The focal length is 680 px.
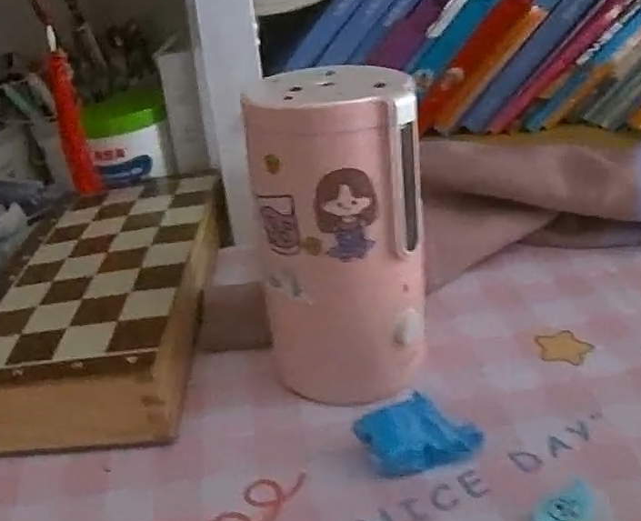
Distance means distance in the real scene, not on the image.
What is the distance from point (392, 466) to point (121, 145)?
0.389 metres

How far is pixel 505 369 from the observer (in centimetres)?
37.2

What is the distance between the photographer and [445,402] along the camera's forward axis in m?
0.353

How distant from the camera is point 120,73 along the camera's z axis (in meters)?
0.668

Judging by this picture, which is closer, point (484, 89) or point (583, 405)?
point (583, 405)

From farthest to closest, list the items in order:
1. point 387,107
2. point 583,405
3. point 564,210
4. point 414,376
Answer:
point 564,210 → point 414,376 → point 583,405 → point 387,107

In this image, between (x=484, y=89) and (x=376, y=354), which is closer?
(x=376, y=354)

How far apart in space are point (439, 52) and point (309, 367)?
34.1 centimetres

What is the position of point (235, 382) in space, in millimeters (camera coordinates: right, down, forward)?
(-49, 69, 386)

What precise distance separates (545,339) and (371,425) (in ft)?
0.468

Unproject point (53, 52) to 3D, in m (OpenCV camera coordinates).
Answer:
(-0.206, -0.167, 0.483)

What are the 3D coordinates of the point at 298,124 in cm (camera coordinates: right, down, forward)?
(-1.0, -5.9, 29.1)

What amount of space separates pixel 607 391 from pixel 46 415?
0.305 m

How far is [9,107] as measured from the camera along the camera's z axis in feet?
2.091

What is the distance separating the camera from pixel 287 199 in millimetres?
311

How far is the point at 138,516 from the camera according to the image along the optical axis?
0.301 m

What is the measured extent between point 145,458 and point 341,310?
12.9 centimetres

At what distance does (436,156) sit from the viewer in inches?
18.97

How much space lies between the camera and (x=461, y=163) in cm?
47.8

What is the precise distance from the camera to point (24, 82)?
25.55 inches

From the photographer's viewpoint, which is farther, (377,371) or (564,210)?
(564,210)

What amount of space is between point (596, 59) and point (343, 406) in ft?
1.406

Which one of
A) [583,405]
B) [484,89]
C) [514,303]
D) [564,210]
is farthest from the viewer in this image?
[484,89]
